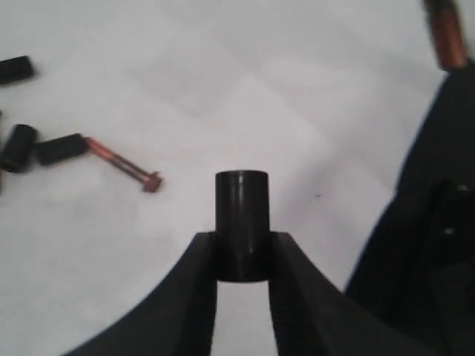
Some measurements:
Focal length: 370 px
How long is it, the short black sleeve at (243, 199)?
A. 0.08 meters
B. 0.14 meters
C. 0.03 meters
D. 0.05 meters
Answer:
C
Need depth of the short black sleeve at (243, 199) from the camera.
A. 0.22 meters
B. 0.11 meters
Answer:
B
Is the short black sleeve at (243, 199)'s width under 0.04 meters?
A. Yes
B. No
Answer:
A
